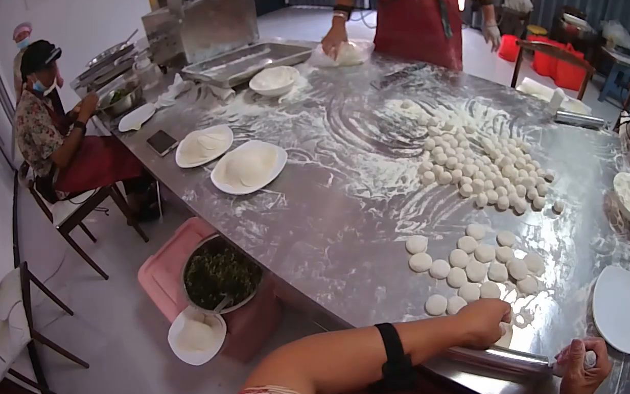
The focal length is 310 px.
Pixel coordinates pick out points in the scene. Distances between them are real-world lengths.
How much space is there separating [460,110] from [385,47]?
1.495 feet

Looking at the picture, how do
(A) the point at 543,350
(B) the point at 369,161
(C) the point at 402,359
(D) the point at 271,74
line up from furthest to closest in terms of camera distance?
(D) the point at 271,74
(B) the point at 369,161
(A) the point at 543,350
(C) the point at 402,359

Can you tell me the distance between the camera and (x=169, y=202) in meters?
1.45

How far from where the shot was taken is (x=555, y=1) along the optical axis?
1947mm

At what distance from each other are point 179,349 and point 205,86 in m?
0.97

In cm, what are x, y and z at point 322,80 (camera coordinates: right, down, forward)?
(1.6, -40.8, 105.2)

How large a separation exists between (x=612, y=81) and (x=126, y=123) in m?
3.48

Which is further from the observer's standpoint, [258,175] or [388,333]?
[258,175]

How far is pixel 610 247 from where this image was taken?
1.422 ft

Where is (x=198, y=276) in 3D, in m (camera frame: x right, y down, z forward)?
(-0.354, 0.231, 0.866)

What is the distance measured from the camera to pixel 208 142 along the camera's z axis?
0.81 meters

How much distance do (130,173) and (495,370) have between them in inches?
59.43

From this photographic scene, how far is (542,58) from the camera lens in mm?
1950

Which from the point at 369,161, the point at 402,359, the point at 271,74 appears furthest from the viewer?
the point at 271,74

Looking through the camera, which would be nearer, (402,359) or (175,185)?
(402,359)

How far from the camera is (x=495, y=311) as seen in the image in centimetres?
34.9

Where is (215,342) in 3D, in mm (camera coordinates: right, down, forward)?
(-281, 385, 752)

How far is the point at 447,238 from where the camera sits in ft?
1.78

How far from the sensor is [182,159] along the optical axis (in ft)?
2.69

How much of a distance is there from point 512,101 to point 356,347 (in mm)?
919

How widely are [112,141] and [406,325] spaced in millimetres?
1342

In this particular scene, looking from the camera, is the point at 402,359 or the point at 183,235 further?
the point at 183,235

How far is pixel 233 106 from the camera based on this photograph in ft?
3.30
